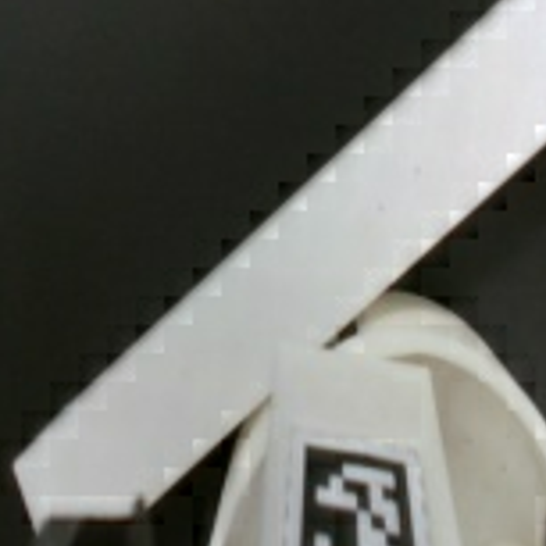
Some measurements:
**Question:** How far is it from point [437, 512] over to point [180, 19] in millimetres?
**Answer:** 104 mm

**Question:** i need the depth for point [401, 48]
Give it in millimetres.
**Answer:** 157 mm

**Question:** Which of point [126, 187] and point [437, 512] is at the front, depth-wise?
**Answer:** Point [437, 512]

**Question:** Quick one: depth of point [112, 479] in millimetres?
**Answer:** 138 mm

